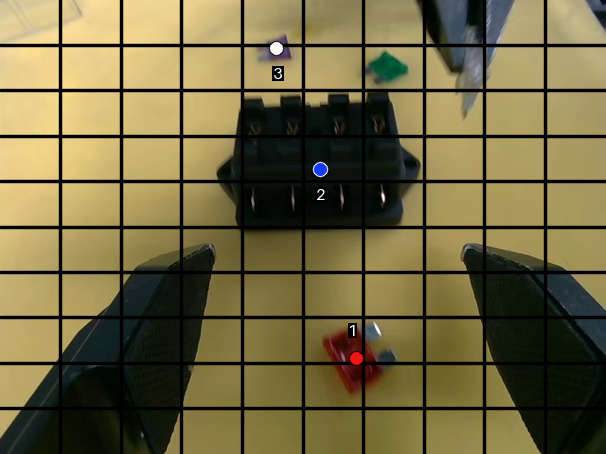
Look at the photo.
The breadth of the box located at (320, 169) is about 5 centimeters.
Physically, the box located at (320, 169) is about 8 centimeters in length.
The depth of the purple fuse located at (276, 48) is 21 centimeters.
